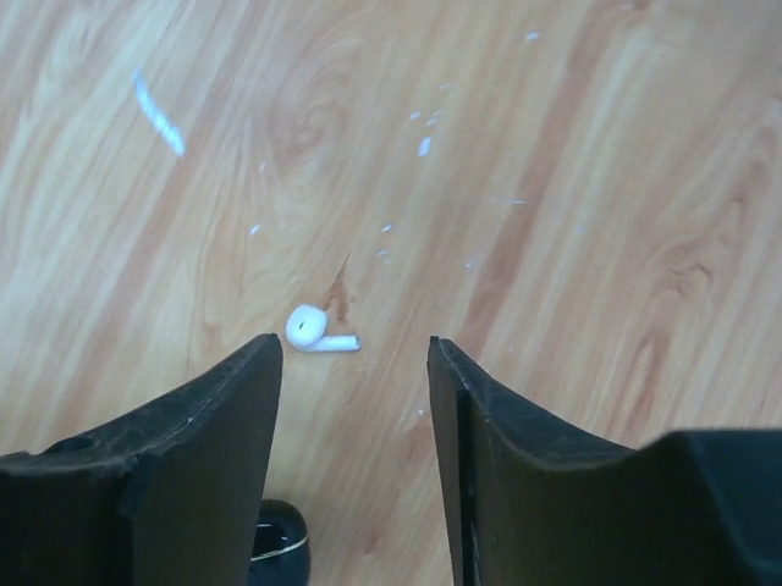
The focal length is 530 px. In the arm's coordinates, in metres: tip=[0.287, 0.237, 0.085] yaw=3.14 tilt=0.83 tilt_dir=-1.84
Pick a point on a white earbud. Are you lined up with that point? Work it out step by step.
White earbud: pixel (307, 322)
Going straight down, the gripper lands at: (317, 320)
Gap right in the picture ~ -0.004 m
Gap up in the picture ~ -0.001 m
Picture right, in the arm's axes = (cos(yaw), sin(yaw)) = (cos(3.14), sin(3.14)) = (-1.000, 0.002)
Picture up, in the arm's axes = (-sin(yaw), cos(yaw)) = (-0.002, -1.000)
Move = gap right * picture right + gap up * picture up = -0.004 * (-1.000, 0.002) + (-0.001) * (-0.002, -1.000) = (0.004, 0.001) m
Target = tip + move = (0.287, 0.237) + (0.004, 0.001) = (0.291, 0.238) m
Distance to move = sqrt(0.004**2 + 0.001**2) = 0.004 m
Lined up (within 0.02 m)? 0.004 < 0.02, so yes
